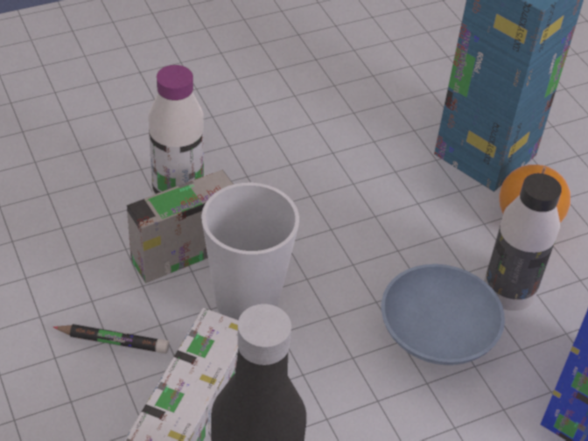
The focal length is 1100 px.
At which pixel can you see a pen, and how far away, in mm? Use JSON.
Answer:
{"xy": [115, 338], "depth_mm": 875}

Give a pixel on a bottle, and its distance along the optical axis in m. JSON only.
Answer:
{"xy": [525, 242], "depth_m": 0.868}

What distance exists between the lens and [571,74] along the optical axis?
1.148 metres

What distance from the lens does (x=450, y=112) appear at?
1007mm

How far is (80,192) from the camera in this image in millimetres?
994

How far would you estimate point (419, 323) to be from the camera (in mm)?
910

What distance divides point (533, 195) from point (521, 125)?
152mm

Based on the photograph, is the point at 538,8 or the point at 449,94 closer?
the point at 538,8

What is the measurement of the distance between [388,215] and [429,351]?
0.506 ft

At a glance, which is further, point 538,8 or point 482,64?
point 482,64

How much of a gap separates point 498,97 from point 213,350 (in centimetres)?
33.7

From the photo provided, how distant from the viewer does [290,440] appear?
0.667 m

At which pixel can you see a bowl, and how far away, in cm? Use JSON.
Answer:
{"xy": [442, 314], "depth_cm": 91.8}

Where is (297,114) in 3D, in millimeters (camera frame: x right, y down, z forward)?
(3, -105, 1082)

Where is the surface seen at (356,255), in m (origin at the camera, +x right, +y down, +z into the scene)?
(0.055, 0.031, 0.961)

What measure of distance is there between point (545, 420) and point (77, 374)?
1.197 ft

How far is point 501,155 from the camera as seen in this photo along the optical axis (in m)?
0.990

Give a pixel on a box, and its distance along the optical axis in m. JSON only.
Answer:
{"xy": [171, 227], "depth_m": 0.894}

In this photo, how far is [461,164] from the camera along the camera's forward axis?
1.034 meters

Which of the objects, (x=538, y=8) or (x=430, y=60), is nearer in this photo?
(x=538, y=8)

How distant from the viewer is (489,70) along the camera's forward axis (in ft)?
3.103
